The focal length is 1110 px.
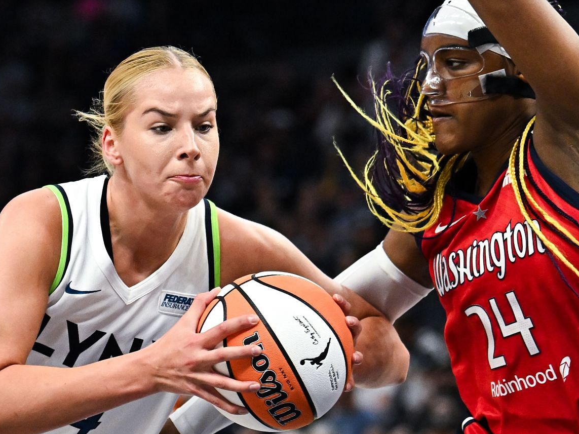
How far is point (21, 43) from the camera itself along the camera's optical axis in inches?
659

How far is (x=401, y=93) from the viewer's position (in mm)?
3709

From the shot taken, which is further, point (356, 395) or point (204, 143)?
point (356, 395)

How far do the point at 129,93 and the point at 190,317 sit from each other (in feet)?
2.71

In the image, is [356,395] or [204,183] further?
[356,395]

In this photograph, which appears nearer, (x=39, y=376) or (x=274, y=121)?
(x=39, y=376)

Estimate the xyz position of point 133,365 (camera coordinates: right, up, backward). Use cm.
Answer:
(-39, -37, -279)

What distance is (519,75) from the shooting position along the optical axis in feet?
10.6

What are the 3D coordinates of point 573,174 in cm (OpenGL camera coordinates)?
(75, 11, -292)

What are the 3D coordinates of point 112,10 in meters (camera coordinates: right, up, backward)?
(-2.61, 3.04, -16.47)

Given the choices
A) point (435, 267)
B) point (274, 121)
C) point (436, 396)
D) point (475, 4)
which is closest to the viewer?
point (475, 4)

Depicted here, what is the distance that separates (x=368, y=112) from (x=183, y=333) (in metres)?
9.06

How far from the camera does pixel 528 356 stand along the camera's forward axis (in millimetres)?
3040

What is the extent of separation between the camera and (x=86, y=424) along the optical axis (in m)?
3.42

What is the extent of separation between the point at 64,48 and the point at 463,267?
14004 mm

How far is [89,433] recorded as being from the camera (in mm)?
3439

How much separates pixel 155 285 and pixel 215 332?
745 millimetres

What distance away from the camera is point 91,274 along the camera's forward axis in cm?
334

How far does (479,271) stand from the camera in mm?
3115

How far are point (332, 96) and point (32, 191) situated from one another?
10.8 metres

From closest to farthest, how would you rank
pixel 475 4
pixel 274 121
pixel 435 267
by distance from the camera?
1. pixel 475 4
2. pixel 435 267
3. pixel 274 121

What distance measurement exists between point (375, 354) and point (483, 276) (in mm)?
716

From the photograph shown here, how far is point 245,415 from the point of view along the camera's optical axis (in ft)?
10.1
